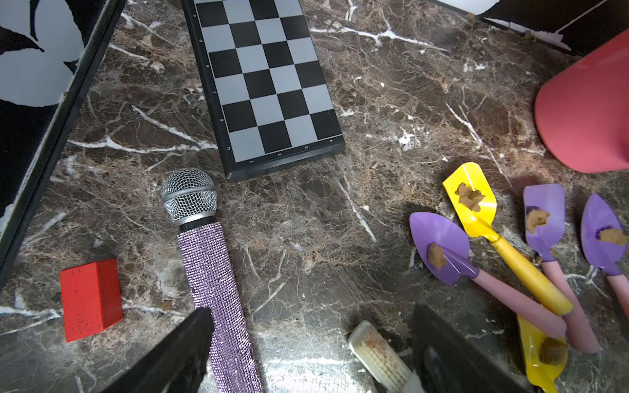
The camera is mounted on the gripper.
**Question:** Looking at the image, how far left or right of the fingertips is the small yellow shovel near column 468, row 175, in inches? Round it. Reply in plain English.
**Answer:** The lateral move that lines the hand up with the small yellow shovel near column 468, row 175 is 9 inches right.

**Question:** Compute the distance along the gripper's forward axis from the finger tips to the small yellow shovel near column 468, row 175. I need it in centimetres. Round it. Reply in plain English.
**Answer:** Looking down the gripper's axis, the fingertips are behind the small yellow shovel near column 468, row 175 by 21 centimetres.

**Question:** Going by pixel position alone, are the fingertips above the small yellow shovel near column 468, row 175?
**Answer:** No.

